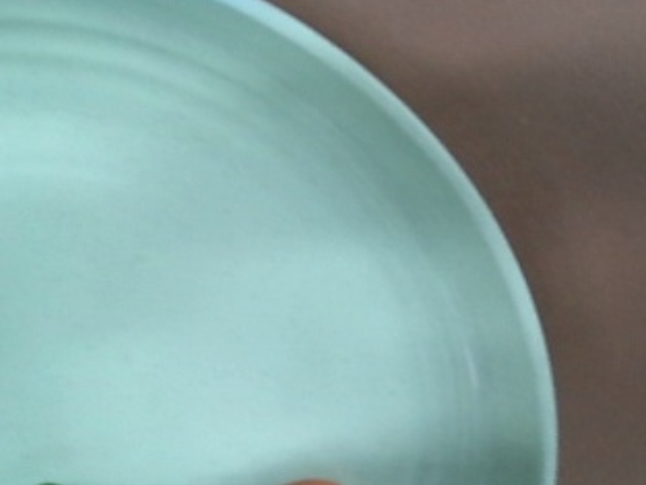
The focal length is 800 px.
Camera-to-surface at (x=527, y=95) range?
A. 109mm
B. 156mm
B
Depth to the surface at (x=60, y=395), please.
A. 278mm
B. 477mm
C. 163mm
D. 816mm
C
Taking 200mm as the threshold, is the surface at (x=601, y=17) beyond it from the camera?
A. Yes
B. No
B
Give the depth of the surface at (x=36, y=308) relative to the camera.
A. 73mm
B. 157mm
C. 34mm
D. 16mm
B
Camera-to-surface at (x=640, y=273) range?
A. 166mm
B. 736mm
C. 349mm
A
